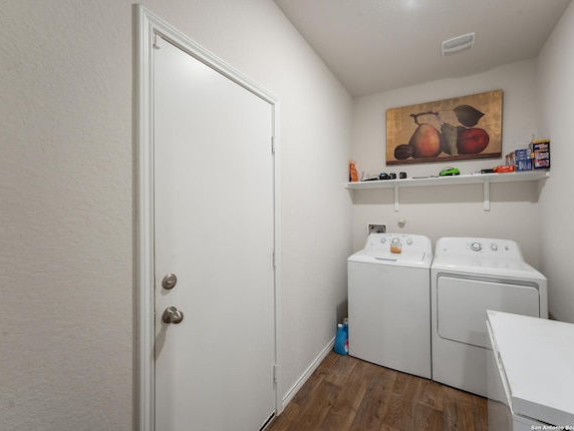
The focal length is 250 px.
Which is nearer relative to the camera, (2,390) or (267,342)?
(2,390)

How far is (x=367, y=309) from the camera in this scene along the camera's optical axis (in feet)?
7.12

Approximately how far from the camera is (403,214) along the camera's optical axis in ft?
8.69

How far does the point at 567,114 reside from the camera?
1.52 m

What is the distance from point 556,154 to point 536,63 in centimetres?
100

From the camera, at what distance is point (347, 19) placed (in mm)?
1716

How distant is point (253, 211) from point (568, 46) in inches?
88.7

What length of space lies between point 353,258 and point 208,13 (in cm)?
197

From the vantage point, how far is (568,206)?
153cm

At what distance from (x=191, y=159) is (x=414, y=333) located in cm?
207

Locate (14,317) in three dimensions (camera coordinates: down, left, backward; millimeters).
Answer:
(260, 690, -669)

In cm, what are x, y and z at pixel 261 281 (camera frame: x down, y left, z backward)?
(40, 15, -151)

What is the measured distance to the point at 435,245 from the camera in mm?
2351

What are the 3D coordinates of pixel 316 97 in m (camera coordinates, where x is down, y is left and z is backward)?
(-1.01, -0.26, -2.12)

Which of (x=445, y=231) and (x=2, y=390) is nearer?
(x=2, y=390)

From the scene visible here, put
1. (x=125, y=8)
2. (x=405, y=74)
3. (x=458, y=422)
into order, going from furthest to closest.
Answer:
(x=405, y=74) > (x=458, y=422) > (x=125, y=8)

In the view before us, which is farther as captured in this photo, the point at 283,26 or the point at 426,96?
the point at 426,96

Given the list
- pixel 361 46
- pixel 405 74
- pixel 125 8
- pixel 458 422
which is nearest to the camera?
pixel 125 8

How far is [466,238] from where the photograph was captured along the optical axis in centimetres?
216

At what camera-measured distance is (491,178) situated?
84.1 inches

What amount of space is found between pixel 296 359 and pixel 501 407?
4.13ft

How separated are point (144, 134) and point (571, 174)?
2364mm

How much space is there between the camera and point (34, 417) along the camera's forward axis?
703mm
